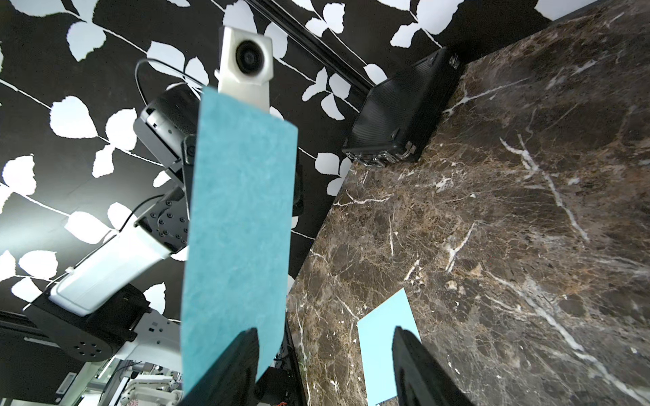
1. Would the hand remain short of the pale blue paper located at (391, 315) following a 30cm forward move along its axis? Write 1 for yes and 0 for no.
0
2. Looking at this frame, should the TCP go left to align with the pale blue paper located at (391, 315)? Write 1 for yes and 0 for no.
0
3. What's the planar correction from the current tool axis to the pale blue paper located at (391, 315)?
right 10.8cm and down 21.4cm
